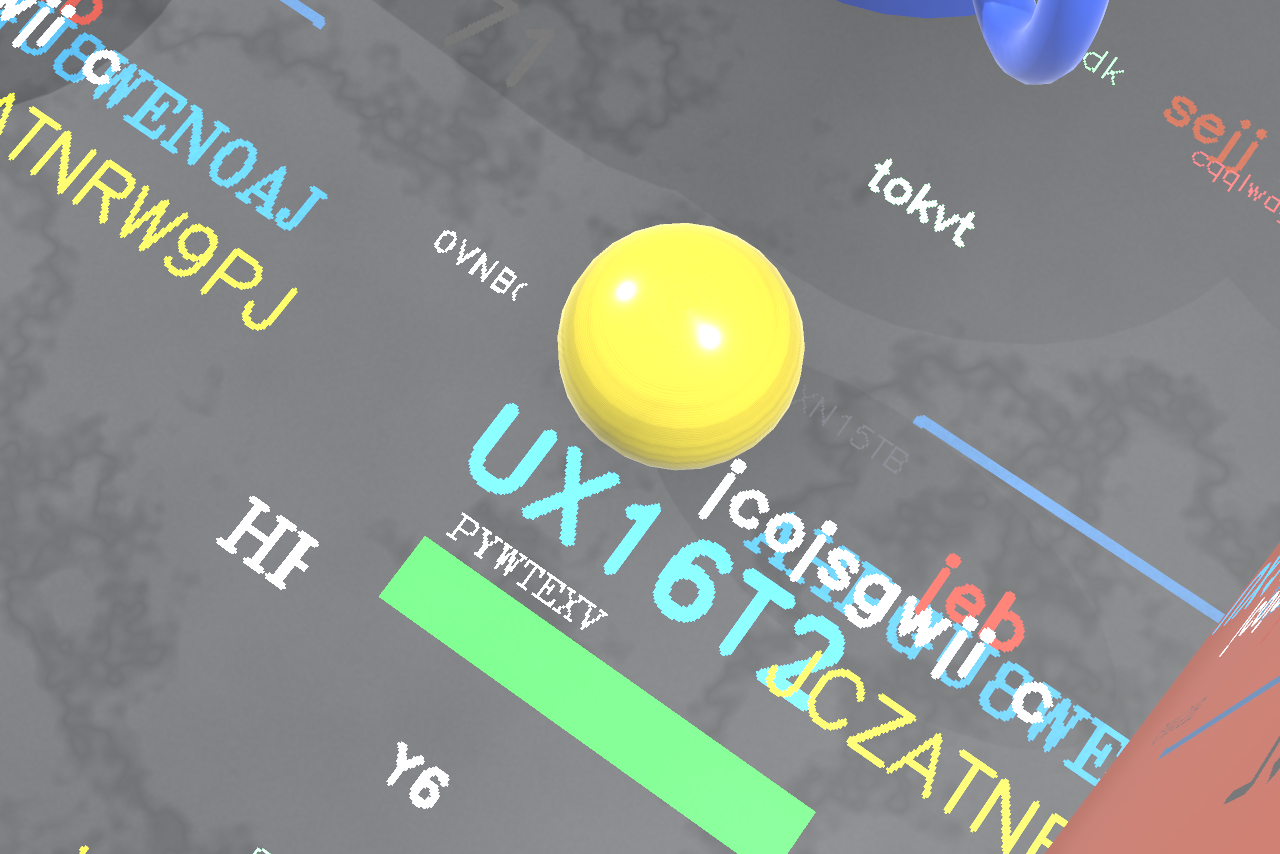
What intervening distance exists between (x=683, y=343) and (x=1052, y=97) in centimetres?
9.8

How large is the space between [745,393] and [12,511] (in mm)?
126

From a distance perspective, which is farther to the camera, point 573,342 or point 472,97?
point 472,97

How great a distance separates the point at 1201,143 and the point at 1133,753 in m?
0.115

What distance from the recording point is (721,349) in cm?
33.2

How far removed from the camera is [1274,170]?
0.382 metres

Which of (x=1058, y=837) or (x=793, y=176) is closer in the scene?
(x=1058, y=837)

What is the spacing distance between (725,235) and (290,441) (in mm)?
83

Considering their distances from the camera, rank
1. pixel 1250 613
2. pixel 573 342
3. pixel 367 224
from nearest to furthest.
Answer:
pixel 1250 613 → pixel 573 342 → pixel 367 224

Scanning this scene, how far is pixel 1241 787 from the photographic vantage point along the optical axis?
20.8 cm

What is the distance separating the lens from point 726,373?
33.3 cm

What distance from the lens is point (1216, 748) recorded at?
0.245 metres

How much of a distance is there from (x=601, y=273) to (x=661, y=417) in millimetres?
25

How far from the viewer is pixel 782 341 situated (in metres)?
0.339

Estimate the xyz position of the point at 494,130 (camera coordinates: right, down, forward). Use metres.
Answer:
(-0.026, -0.052, 0.384)

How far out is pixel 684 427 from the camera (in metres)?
0.336

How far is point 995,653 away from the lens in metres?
0.357

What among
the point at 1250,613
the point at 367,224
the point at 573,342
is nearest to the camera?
the point at 1250,613

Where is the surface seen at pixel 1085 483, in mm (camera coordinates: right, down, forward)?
(75, 9, 365)

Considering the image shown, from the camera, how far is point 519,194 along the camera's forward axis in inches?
14.99

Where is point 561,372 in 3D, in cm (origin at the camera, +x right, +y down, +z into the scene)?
(-1.3, -0.9, 34.8)

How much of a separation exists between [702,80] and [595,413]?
0.253ft

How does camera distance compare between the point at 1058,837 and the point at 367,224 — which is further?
the point at 367,224
